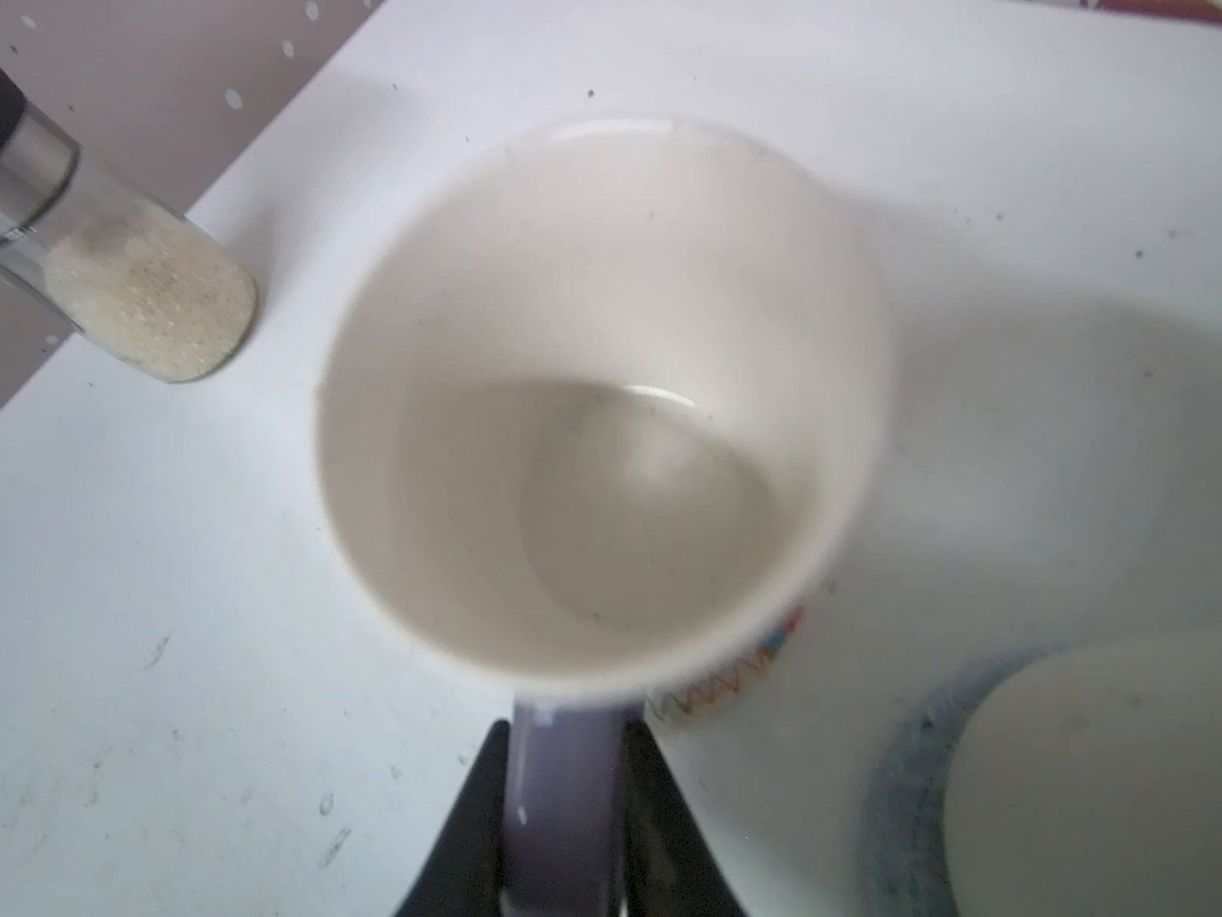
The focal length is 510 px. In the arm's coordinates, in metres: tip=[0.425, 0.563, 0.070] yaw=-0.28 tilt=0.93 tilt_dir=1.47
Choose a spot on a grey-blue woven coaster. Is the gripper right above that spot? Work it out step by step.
Grey-blue woven coaster: pixel (904, 793)
Where the gripper would land: (568, 746)
Offset right in the image ≈ 0.068 m
Offset up in the image ≈ -0.009 m
Image right, in the arm's axes = (cos(yaw), sin(yaw)) = (cos(-0.28), sin(-0.28)) = (0.961, -0.276)
Image up, in the arm's axes = (-sin(yaw), cos(yaw)) = (0.276, 0.961)
Move = offset right × image right + offset up × image up = 0.068 × (0.961, -0.276) + (-0.009) × (0.276, 0.961) = (0.063, -0.027) m
Target = tip + move = (0.425, 0.563) + (0.063, -0.027) = (0.488, 0.536) m
Length of the move = √(0.063² + (-0.027)²) = 0.069 m
Lined up (within 0.02 m)? 0.069 ≥ 0.02, so no
